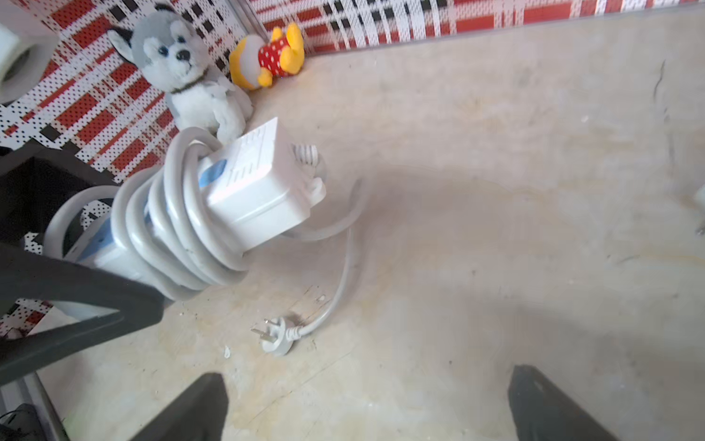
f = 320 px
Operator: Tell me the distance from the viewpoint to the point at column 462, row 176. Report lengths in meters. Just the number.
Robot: 0.360
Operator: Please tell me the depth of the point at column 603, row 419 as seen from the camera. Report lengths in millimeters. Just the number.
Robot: 199
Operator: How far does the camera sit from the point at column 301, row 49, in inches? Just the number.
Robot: 27.3
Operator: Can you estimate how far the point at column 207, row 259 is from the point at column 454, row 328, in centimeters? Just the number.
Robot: 21.0
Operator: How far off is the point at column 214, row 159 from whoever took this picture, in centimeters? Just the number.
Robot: 16.4
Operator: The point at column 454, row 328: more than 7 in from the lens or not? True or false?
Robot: true
